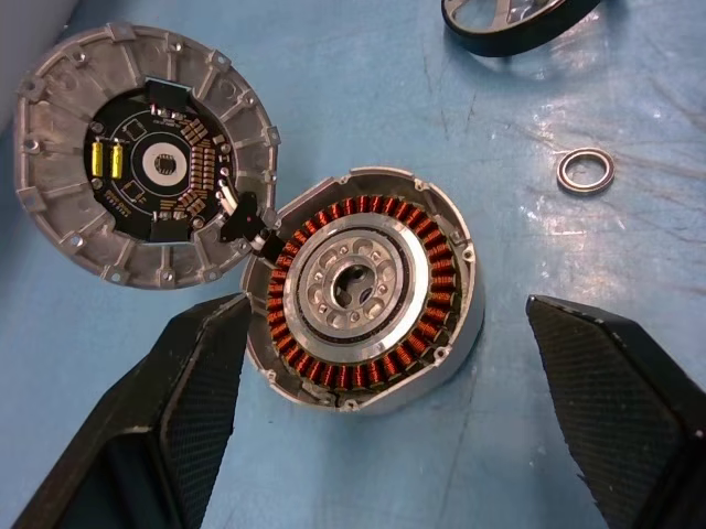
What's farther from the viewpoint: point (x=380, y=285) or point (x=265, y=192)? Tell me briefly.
Of the pair point (x=380, y=285) and point (x=265, y=192), the one farther out is point (x=265, y=192).
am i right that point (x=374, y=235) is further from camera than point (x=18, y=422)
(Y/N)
N
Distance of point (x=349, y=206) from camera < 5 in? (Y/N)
N
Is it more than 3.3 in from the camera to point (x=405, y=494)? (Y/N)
Y
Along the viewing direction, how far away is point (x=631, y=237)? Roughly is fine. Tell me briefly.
The z-distance from the camera to point (x=631, y=237) is 6 in.
